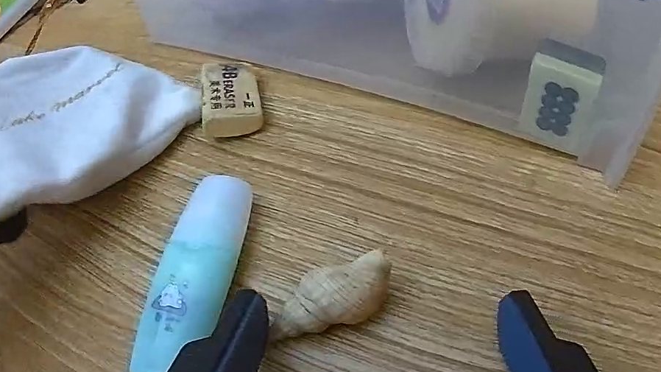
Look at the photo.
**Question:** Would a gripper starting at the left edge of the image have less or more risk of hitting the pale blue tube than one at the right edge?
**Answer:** More

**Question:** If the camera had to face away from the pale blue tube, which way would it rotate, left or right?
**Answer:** Right

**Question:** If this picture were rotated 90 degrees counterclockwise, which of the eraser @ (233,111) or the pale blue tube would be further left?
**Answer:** The eraser

